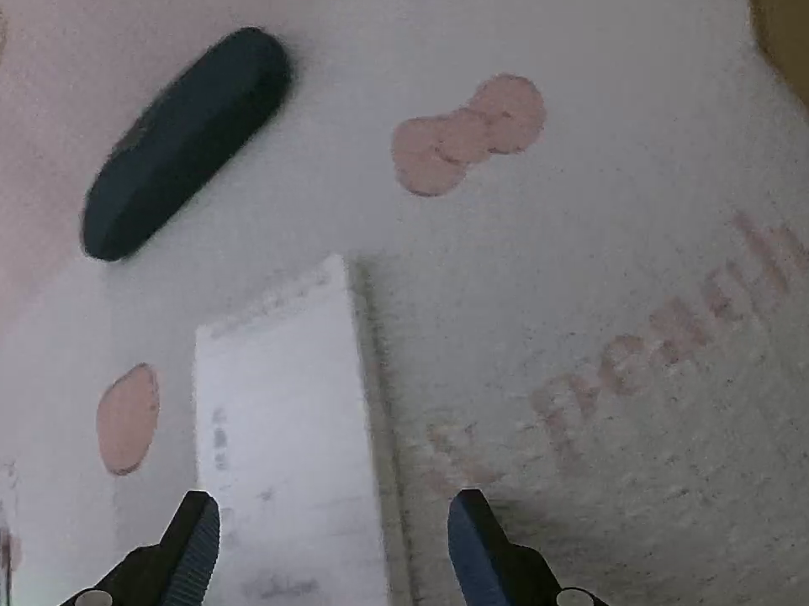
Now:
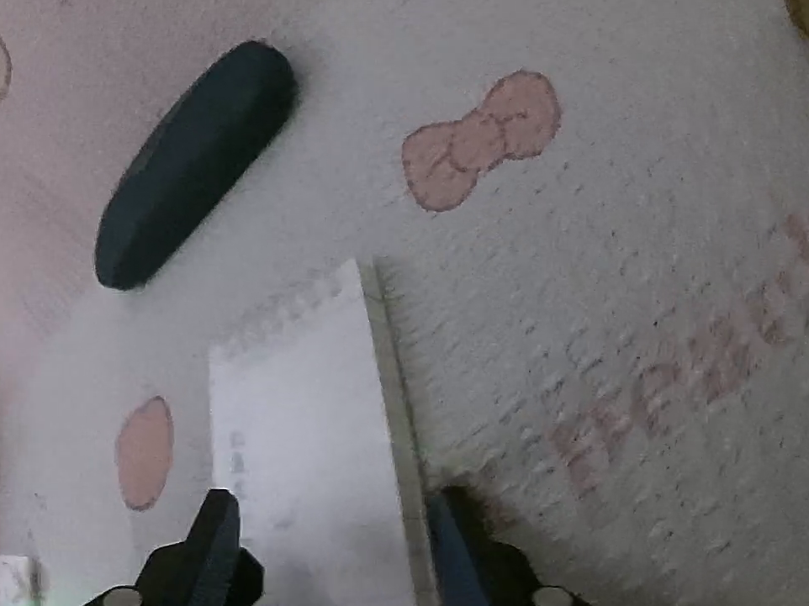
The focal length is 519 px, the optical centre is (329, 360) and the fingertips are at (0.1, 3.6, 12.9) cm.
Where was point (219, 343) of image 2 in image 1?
[205, 322]
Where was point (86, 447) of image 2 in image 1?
[65, 415]
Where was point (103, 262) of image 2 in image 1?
[89, 234]
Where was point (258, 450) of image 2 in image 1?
[242, 425]
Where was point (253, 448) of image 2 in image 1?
[236, 424]
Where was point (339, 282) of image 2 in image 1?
[326, 272]
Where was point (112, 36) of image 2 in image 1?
[113, 14]
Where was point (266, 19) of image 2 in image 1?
[266, 8]
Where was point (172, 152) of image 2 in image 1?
[165, 130]
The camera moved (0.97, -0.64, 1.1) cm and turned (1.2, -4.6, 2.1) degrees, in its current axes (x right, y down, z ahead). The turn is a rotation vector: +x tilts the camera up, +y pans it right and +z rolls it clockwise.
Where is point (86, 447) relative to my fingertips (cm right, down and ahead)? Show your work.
Same point in image 1: (65, 415)
Lens distortion: too large to triangulate
Depth by eye ≈ 27.6 cm
Right of the camera ≈ -14.2 cm
Down from the camera ≈ 5.1 cm
Offset = (right, down, depth) - fingertips = (-14.2, 5.1, 27.6) - (0.1, 3.6, 12.9) = (-14.3, 1.5, 14.7) cm
If I closed now, would that point be between the fingertips? no
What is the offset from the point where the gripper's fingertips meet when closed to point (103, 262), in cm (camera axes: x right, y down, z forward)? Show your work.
Same point in image 1: (89, 234)
Lens distortion: too large to triangulate
Depth by eye ≈ 25.2 cm
Right of the camera ≈ -12.0 cm
Down from the camera ≈ -5.2 cm
Offset = (right, down, depth) - fingertips = (-12.0, -5.2, 25.2) - (0.1, 3.6, 12.9) = (-12.1, -8.8, 12.3) cm
If I closed now, would that point be between the fingertips? no
